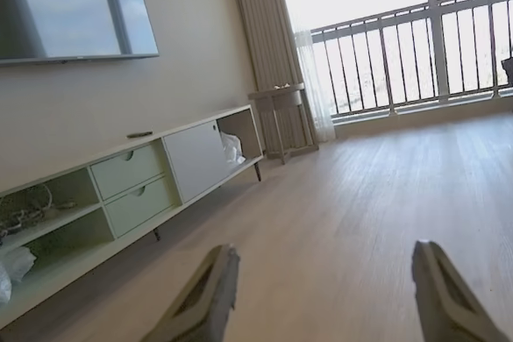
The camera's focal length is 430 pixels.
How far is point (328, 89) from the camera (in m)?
3.552
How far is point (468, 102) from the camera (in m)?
3.257
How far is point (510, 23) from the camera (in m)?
3.148
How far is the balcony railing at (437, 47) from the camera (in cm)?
325.8
